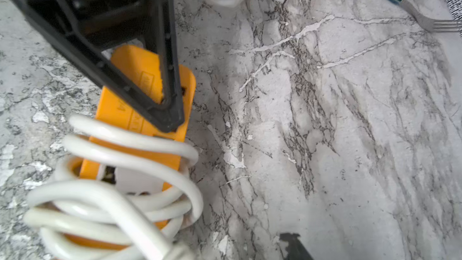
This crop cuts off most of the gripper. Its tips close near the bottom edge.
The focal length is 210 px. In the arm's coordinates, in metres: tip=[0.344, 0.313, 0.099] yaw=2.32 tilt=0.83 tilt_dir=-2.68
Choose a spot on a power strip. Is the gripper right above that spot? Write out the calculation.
Power strip: at (116, 104)
Spot straight below the gripper: (206, 233)
Error right in the picture ≈ -0.066 m
Error up in the picture ≈ 0.071 m
Picture right, in the arm's axes = (cos(yaw), sin(yaw)) = (cos(2.32), sin(2.32)) = (-0.681, 0.732)
Picture up, in the arm's axes = (-sin(yaw), cos(yaw)) = (-0.732, -0.681)
Move = error right × picture right + error up × picture up = -0.066 × (-0.681, 0.732) + 0.071 × (-0.732, -0.681) = (-0.007, -0.097) m
Goal = tip + move = (0.344, 0.313) + (-0.007, -0.097) = (0.337, 0.216) m
Length of the move = √((-0.007)² + (-0.097)²) = 0.097 m
Lined up (within 0.02 m)? 0.097 ≥ 0.02, so no
